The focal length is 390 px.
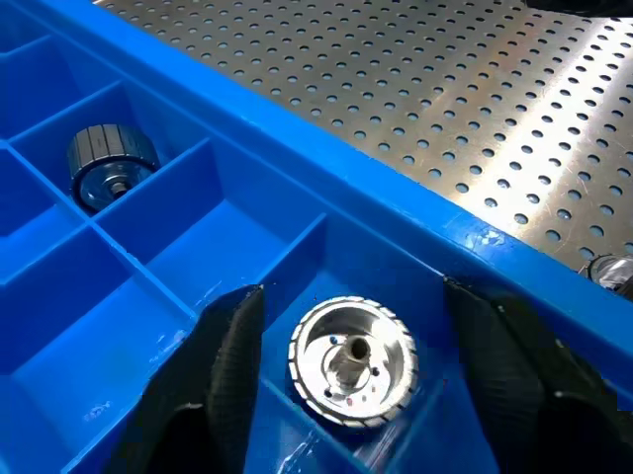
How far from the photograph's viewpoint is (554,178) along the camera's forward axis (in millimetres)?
200

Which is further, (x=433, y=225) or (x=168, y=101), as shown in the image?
(x=168, y=101)

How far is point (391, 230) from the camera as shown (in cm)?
11.4

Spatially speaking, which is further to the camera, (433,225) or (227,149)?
(227,149)

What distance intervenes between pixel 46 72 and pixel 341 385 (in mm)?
206

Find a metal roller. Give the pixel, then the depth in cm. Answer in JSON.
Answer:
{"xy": [353, 360], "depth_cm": 10.7}

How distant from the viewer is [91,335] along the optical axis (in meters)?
0.15

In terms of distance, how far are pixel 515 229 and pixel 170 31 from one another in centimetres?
26.7

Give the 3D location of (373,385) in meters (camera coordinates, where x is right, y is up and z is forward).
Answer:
(0.017, -0.043, 0.114)

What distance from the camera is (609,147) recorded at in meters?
0.21

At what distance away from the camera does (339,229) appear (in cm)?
13.1

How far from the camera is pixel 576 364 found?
6.6 centimetres

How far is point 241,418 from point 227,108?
100 millimetres

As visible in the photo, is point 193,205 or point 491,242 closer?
point 491,242

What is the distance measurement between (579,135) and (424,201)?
0.17 m

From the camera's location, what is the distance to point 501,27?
28.1 cm

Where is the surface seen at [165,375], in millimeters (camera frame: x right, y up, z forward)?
(-27, -24, 69)

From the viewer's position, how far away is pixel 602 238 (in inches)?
7.13
